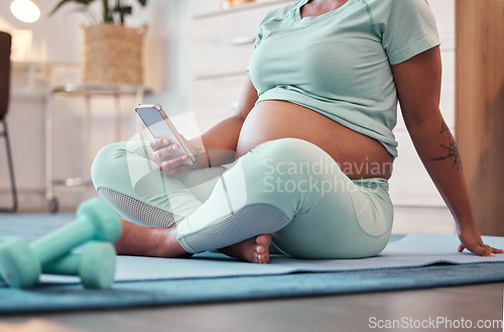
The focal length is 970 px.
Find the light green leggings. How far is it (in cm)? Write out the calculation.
Location: (253, 201)
Edges: (94, 181), (392, 217)
Size in pixels = √((392 − 94)² + (217 − 181)²) = 300 px
Real size ≈ 58.8 cm
Distance = focal length × real size ÷ size in pixels = 970 × 58.8 ÷ 300 = 190.1 cm
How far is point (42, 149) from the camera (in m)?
5.160
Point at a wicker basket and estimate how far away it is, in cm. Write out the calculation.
Location: (112, 53)
Edges: (83, 49), (141, 59)
Size in pixels = √((141 − 83)² + (59 − 49)²) = 59 px
Real size ≈ 27.4 cm
Distance = focal length × real size ÷ size in pixels = 970 × 27.4 ÷ 59 = 450.5 cm
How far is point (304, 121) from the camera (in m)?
2.015
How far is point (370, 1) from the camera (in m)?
2.056
